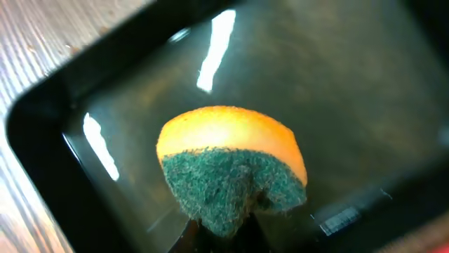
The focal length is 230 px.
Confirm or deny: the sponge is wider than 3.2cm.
yes

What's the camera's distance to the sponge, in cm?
about 7.2cm

